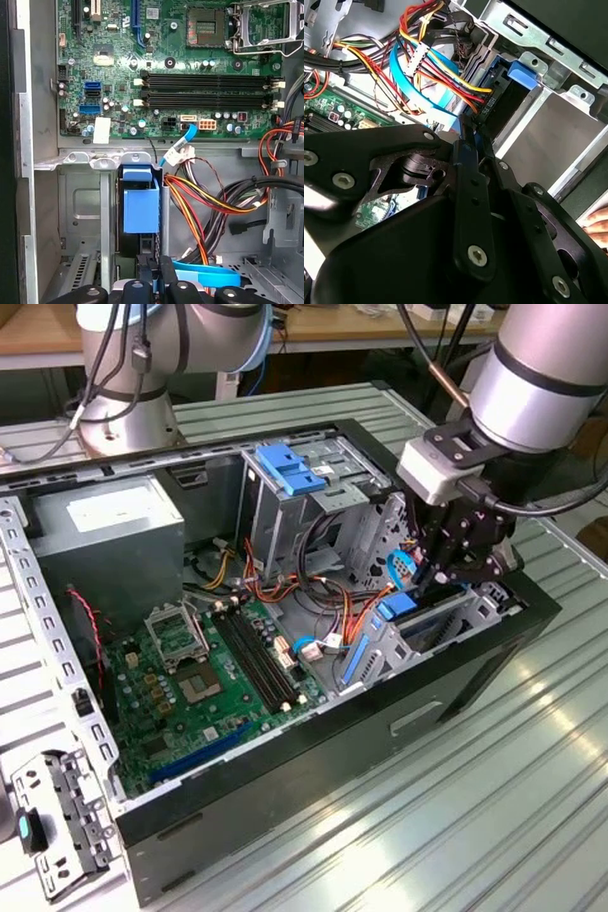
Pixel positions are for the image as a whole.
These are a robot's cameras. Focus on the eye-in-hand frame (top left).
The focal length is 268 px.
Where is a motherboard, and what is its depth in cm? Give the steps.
Pixel: (189, 75)
Endpoints: (57, 69), (280, 69)
Apparent size = 280 - 57 = 223 px
Actual size ~ 24.4 cm
Depth = focal length * actual size / apparent size = 268 * 24.4 / 223 = 29.3 cm
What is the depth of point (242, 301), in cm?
9.6
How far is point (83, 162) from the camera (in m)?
0.152
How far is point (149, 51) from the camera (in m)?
0.286
